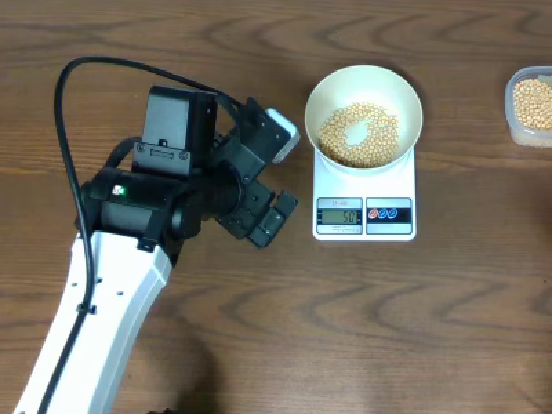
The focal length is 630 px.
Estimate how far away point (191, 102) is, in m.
0.527
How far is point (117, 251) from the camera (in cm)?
46.1
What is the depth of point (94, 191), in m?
0.484
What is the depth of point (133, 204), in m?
0.478
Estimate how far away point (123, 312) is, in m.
0.447
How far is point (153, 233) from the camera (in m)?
0.467
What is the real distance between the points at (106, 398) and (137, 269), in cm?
9.2
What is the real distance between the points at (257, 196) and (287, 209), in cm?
3.7
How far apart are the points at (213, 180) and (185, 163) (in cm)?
6.6
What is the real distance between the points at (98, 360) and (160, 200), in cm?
12.4
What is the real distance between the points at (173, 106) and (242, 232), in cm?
17.4
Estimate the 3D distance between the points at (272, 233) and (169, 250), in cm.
18.1
